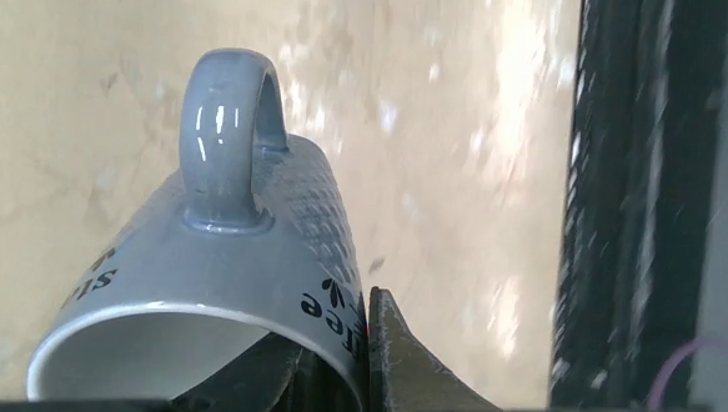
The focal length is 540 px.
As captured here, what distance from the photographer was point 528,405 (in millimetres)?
405

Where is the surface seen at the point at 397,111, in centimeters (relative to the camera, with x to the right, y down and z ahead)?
(2.5, -7.0, 40.0)

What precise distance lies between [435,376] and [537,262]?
13.34 inches

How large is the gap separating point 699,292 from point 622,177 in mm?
105

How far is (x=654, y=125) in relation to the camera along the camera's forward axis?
0.392m

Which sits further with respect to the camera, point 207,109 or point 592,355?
point 592,355

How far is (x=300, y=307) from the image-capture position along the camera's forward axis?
10.0 cm

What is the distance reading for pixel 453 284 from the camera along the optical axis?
1.324 feet

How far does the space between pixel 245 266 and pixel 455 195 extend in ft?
1.035

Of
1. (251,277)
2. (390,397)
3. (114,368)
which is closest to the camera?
(390,397)

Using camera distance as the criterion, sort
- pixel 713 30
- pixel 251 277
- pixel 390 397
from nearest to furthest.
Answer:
pixel 390 397
pixel 251 277
pixel 713 30

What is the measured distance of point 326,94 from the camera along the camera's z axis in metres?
0.400

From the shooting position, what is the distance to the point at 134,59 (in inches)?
15.76

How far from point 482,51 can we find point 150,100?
24.9cm

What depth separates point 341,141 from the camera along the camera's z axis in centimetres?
40.1

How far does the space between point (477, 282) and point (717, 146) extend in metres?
0.205

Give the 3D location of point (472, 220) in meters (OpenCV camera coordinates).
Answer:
(0.082, 0.011, 0.402)

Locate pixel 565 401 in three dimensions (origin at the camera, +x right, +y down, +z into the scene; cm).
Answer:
(15.4, 14.9, 40.2)

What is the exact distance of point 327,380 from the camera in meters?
0.109

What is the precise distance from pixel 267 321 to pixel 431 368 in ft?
0.095

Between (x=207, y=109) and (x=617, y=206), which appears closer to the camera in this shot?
(x=207, y=109)

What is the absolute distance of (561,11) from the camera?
15.58 inches

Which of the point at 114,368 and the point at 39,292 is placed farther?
the point at 39,292
